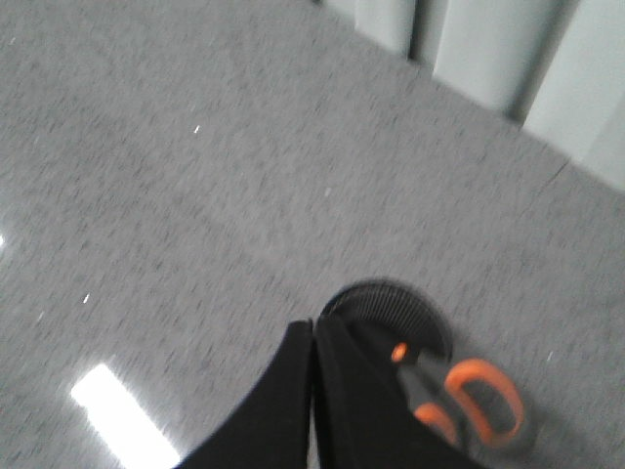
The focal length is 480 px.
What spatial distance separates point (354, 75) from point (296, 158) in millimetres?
131

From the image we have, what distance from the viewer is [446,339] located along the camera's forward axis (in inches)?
12.08

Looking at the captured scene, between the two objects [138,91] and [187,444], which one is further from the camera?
[138,91]

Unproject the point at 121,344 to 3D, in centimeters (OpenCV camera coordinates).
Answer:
(-16.6, 10.2, 40.9)

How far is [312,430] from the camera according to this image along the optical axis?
21.8cm

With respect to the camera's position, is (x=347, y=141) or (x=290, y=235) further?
(x=347, y=141)

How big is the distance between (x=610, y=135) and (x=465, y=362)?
24.3cm

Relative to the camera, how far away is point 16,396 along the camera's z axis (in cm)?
39.1

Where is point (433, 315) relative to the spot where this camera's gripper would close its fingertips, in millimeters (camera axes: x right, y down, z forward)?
(76, 28, 198)

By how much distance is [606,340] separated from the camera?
40.2 cm

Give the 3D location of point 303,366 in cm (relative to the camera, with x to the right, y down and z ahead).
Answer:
(-0.2, 2.6, 8.8)

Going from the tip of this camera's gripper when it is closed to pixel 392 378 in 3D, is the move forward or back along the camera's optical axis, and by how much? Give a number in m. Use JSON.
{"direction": "forward", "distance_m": 0.216}

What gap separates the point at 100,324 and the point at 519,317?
361 millimetres

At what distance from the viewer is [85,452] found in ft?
1.22

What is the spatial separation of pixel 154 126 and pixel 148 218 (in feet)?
0.37

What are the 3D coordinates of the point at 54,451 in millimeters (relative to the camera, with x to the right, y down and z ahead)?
(-202, 175, 371)

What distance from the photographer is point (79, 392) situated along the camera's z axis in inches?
15.41

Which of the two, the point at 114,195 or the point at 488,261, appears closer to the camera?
the point at 488,261

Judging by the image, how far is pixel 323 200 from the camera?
472 millimetres

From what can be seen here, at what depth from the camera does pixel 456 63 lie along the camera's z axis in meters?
0.51

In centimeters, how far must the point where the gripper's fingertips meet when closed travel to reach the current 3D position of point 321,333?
1.7

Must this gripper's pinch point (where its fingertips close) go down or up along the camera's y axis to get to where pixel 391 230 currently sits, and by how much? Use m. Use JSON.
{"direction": "up", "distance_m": 0.026}

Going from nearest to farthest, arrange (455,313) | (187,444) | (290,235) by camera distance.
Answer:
(187,444) → (455,313) → (290,235)

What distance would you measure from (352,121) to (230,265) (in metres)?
0.20

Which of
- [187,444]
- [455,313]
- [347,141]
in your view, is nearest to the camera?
[187,444]

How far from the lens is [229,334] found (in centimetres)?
41.2

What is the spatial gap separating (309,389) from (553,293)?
0.40m
